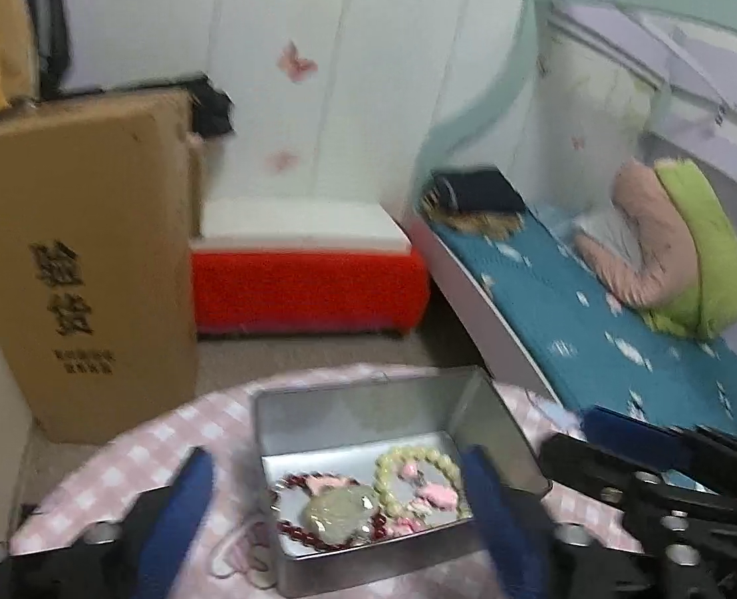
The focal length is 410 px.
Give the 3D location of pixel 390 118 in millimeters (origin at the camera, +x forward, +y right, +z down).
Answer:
(1395, 87, -658)

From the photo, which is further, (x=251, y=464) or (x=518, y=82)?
(x=518, y=82)

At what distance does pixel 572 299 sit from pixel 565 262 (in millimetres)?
283

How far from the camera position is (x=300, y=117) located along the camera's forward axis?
1.311 metres

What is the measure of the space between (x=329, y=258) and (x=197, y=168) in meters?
0.475

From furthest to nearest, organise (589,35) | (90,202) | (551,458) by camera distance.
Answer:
1. (589,35)
2. (90,202)
3. (551,458)

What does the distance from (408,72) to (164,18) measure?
0.842 meters

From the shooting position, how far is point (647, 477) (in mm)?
102

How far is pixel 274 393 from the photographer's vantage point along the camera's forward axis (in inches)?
8.19

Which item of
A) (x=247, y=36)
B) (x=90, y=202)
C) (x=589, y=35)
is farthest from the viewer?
(x=589, y=35)

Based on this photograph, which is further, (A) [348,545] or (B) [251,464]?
(B) [251,464]

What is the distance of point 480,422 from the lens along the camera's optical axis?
0.829 feet

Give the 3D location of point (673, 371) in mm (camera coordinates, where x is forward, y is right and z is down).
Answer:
(996, 944, 185)

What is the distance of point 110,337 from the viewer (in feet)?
2.457

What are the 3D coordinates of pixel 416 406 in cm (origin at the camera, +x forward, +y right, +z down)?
(25.6, 3.1, 6.8)

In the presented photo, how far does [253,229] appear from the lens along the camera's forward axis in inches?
47.73

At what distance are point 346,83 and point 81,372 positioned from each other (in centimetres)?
119.5

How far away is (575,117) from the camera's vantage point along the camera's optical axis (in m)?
1.526

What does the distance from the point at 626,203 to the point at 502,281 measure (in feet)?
2.304

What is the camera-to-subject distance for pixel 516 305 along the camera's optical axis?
3.504ft

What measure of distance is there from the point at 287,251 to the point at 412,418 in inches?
39.52

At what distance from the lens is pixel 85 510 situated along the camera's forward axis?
18.0 centimetres

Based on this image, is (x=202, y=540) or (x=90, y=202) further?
(x=90, y=202)
